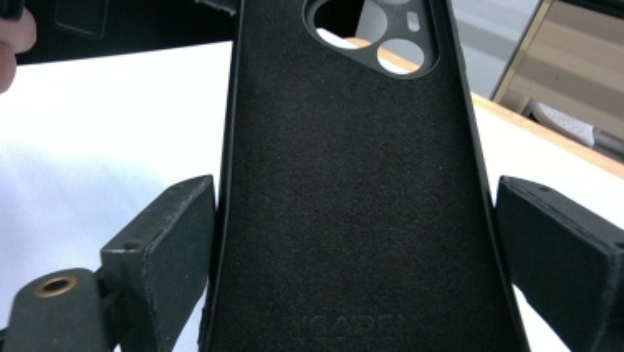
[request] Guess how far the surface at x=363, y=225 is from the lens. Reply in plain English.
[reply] The surface at x=363, y=225 sits 9.0 cm from the camera.
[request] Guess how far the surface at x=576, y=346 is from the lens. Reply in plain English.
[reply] The surface at x=576, y=346 sits 6.9 cm from the camera.
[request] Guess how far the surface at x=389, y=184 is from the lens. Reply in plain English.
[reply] The surface at x=389, y=184 sits 9.5 cm from the camera.
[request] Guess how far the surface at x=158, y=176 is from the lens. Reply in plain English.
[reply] The surface at x=158, y=176 sits 24.9 cm from the camera.
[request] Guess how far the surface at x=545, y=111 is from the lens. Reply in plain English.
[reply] The surface at x=545, y=111 sits 178.5 cm from the camera.
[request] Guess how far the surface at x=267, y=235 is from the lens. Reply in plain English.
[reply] The surface at x=267, y=235 sits 8.9 cm from the camera.
